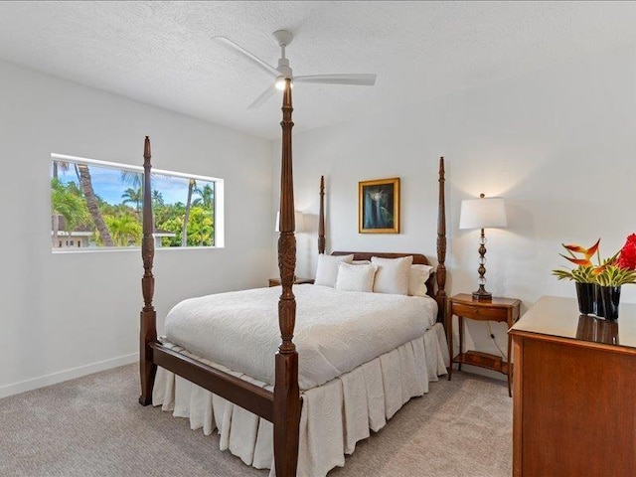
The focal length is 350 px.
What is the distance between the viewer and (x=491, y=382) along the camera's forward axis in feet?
10.4

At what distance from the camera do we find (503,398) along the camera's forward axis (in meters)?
2.85

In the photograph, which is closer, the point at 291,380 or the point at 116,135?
the point at 291,380

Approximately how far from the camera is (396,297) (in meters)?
3.17

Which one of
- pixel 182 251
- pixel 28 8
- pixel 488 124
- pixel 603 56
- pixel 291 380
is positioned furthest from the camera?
pixel 182 251

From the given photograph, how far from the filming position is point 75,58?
2.76 metres

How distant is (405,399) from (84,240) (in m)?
3.31

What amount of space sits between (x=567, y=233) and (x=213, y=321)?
291cm

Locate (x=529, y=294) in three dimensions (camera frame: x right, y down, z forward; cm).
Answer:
(188, 50, 312)

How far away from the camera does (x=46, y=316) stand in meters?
3.09

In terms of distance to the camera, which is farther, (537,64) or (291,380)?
(537,64)

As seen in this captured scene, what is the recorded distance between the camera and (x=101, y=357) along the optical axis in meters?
3.44

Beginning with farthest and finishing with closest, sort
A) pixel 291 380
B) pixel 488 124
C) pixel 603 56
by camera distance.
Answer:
pixel 488 124 → pixel 603 56 → pixel 291 380

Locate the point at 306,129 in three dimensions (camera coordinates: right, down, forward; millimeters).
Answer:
(-154, -1463, 4719)

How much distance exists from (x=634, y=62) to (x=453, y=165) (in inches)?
58.3

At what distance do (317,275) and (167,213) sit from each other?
194cm

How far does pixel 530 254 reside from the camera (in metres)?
3.12

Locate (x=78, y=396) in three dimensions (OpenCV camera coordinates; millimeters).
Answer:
(-1958, 1285, 2863)

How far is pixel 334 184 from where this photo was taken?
176 inches

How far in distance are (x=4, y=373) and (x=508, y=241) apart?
445 cm

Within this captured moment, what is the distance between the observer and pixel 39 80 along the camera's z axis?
302cm

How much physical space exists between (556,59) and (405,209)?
1801 mm

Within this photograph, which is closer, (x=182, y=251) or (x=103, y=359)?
(x=103, y=359)
